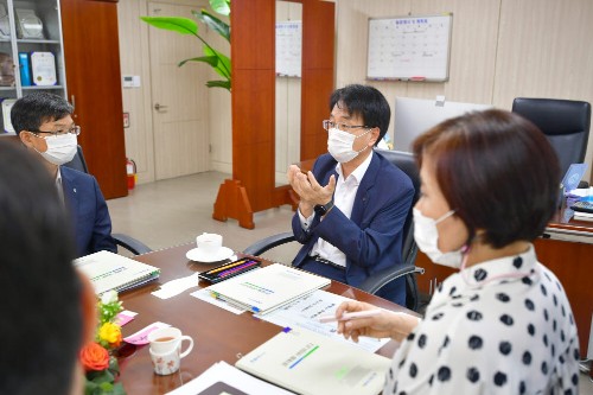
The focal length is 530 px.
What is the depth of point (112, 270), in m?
1.69
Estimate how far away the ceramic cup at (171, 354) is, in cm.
118.5
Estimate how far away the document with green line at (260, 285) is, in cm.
160.4
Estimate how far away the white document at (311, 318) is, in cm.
145.7
